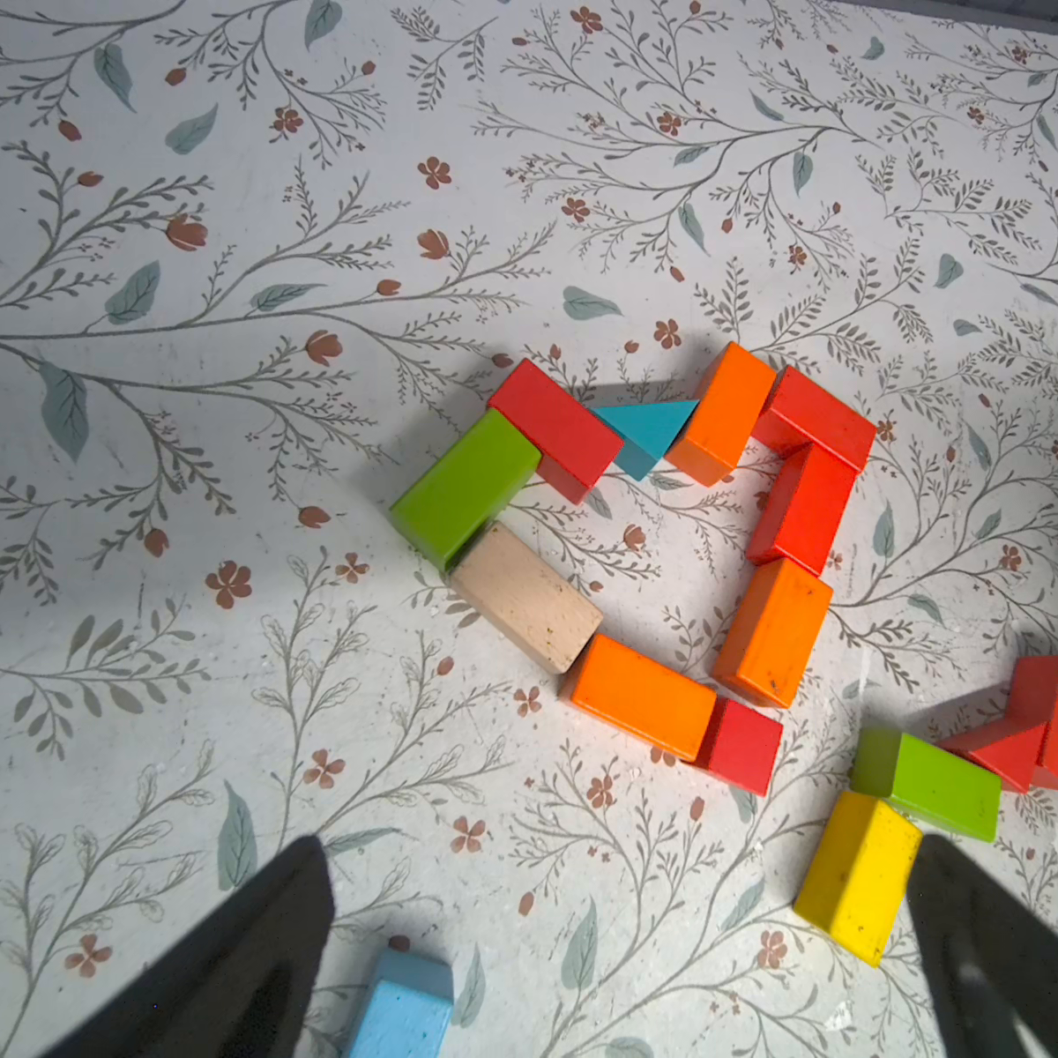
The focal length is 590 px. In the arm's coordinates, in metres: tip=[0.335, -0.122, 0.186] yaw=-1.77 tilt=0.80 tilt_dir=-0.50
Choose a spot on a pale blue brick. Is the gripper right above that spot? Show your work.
Pale blue brick: at (403, 1009)
Where the gripper would land: (502, 769)
Error right in the image ≈ -0.033 m
Error up in the image ≈ -0.070 m
Image right, in the arm's axes = (cos(yaw), sin(yaw)) = (cos(-1.77), sin(-1.77)) = (-0.198, -0.980)
Image up, in the arm's axes = (-sin(yaw), cos(yaw)) = (0.980, -0.198)
Move = error right × image right + error up × image up = -0.033 × (-0.198, -0.980) + (-0.070) × (0.980, -0.198) = (-0.062, 0.046) m
Target = tip + move = (0.335, -0.122) + (-0.062, 0.046) = (0.273, -0.076) m
Distance to move = √((-0.062)² + 0.046²) = 0.077 m
Lined up (within 0.02 m)? 0.077 ≥ 0.02, so no
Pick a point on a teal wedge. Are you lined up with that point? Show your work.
Teal wedge: at (645, 435)
Where the gripper would land: (502, 769)
Error right in the image ≈ 0.057 m
Error up in the image ≈ 0.137 m
Image right, in the arm's axes = (cos(yaw), sin(yaw)) = (cos(-1.77), sin(-1.77)) = (-0.198, -0.980)
Image up, in the arm's axes = (-sin(yaw), cos(yaw)) = (0.980, -0.198)
Move = error right × image right + error up × image up = 0.057 × (-0.198, -0.980) + 0.137 × (0.980, -0.198) = (0.123, -0.083) m
Target = tip + move = (0.335, -0.122) + (0.123, -0.083) = (0.458, -0.205) m
Distance to move = √(0.123² + (-0.083)²) = 0.148 m
Lined up (within 0.02 m)? 0.148 ≥ 0.02, so no
